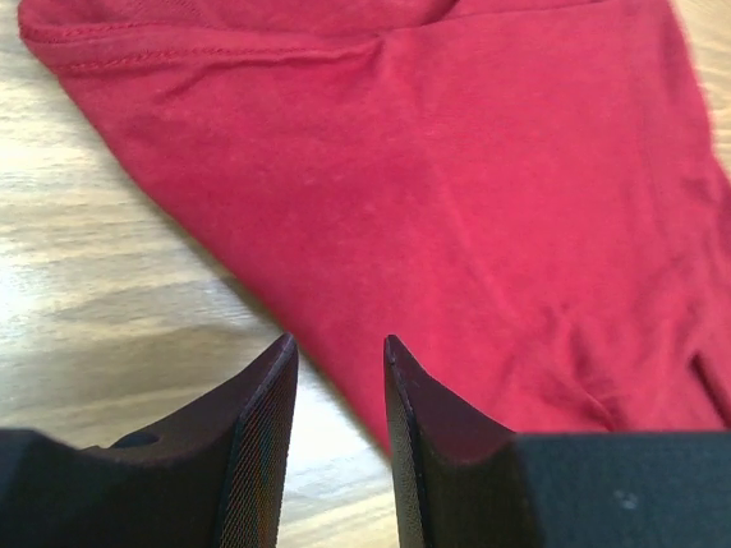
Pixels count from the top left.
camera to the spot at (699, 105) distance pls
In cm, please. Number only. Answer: 29.1
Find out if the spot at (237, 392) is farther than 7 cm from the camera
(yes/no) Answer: yes
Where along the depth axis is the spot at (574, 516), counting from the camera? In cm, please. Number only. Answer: 3.0
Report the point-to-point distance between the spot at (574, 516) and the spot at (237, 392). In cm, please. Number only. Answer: 7.9
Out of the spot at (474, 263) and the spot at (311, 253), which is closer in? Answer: spot at (311, 253)
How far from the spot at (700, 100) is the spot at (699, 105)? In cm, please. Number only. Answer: 0.3
